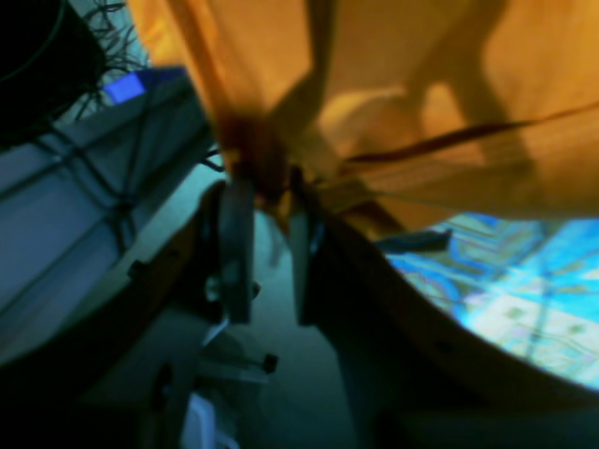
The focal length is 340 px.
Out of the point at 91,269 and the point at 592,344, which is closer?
the point at 91,269

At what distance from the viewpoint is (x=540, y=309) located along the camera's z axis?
0.185 meters

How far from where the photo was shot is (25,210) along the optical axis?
0.118 m

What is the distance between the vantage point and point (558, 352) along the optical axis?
7.90 inches

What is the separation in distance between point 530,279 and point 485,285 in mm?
19

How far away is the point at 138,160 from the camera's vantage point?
163mm

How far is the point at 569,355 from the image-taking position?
0.661ft

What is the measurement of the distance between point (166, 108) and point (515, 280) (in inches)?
7.75

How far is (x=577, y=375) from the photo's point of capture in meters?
0.210

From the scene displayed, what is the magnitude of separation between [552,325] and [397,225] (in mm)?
112

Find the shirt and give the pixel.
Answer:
(489, 94)

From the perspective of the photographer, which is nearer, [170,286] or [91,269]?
[170,286]

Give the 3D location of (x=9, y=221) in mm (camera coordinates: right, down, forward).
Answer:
(-104, -1, 113)

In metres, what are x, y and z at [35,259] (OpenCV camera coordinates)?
(-0.099, 0.013, 0.118)

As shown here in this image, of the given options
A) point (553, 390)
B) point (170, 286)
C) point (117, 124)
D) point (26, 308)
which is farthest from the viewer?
point (117, 124)

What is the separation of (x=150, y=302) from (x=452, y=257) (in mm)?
147

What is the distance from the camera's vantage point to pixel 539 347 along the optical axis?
7.85 inches

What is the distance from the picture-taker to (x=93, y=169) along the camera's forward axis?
0.473 feet
